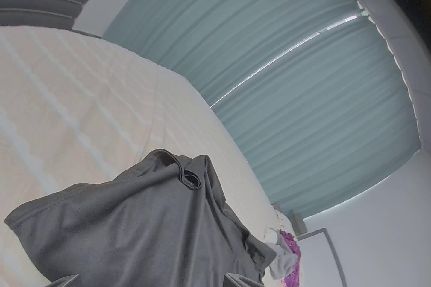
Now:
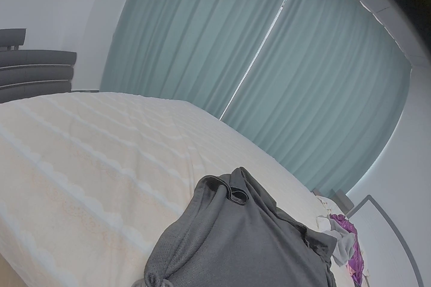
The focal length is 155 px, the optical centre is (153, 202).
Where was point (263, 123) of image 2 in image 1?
[251, 125]
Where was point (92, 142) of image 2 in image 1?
[50, 83]
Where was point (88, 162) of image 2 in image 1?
[35, 102]
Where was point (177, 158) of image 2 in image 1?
[137, 123]
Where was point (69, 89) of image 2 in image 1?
[69, 27]
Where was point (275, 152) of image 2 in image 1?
[252, 157]
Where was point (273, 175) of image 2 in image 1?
[238, 175]
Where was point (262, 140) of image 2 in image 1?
[244, 141]
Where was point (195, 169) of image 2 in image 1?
[152, 140]
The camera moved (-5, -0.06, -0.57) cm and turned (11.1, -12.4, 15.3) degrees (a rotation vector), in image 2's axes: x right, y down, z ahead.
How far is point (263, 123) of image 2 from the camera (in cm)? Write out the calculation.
Same point in image 1: (251, 125)
Lens distortion: too large to triangulate
Depth ≈ 120.0 cm
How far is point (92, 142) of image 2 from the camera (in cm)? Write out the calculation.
Same point in image 1: (50, 83)
Lens distortion: too large to triangulate
Depth ≈ 24.5 cm
